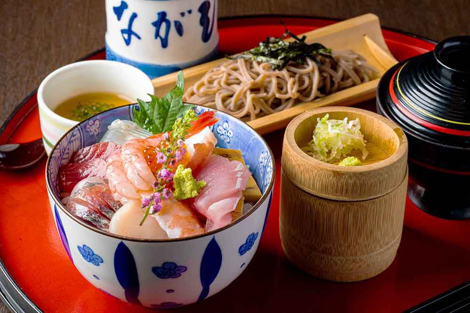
- width (the bamboo cup at <344, 199>): 3.0 in
- depth at the wooden serving tray at <331, 38>: 31.7 in
- farther one between the bamboo cup at <344, 199> and the soba noodle: the soba noodle
- camera proximity the sashimi bowl at <164, 256> vs the small ceramic cup at <84, 84>: the sashimi bowl
- the small ceramic cup at <84, 84> maximum length: 3.1 in
